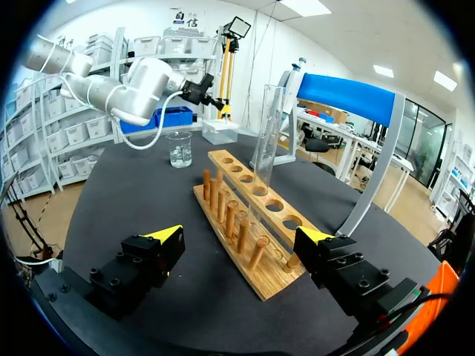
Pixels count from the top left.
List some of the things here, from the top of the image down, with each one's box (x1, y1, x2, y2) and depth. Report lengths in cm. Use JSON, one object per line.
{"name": "white storage bin", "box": [189, 37, 214, 56], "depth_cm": 127.8}
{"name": "blue plastic bin", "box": [154, 106, 193, 128], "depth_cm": 153.7}
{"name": "clear plastic box", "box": [202, 119, 239, 145], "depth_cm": 52.3}
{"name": "glass beaker", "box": [166, 132, 192, 168], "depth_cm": 35.7}
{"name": "black office chair", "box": [305, 138, 335, 176], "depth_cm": 143.9}
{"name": "wooden test tube rack", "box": [194, 150, 318, 301], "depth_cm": 17.4}

